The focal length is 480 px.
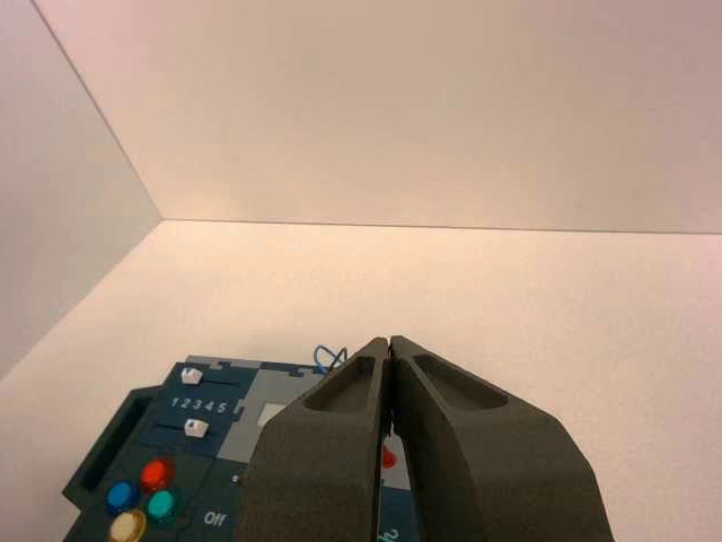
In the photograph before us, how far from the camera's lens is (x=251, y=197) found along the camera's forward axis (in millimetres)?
848

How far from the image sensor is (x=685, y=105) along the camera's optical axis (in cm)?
50.9

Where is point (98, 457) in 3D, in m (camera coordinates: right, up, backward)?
(-0.259, -0.185, -0.467)

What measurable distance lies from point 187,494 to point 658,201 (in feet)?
2.021

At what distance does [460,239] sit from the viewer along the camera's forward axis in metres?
0.712

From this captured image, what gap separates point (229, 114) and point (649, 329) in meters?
0.636

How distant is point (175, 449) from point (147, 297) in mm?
418

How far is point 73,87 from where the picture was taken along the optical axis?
787 mm

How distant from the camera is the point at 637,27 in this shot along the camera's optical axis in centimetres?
47.6

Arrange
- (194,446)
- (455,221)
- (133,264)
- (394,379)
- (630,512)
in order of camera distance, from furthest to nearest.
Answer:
(133,264), (455,221), (194,446), (630,512), (394,379)

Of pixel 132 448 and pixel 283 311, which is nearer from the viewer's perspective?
pixel 132 448

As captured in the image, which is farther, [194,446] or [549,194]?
[549,194]

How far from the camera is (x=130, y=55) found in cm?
72.3

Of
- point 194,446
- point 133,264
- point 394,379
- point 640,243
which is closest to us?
point 394,379

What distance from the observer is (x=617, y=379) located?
0.486 m

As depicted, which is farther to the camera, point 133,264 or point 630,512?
point 133,264

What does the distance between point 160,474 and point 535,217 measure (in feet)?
1.811

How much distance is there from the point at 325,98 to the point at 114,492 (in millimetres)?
523

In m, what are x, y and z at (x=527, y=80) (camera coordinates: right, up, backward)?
(0.190, 0.218, -0.548)

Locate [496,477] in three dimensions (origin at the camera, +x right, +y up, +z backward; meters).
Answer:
(0.020, -0.030, -0.069)

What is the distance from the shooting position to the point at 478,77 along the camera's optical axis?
1.850 feet

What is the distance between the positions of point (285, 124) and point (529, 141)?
13.61 inches

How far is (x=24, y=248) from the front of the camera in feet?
2.432
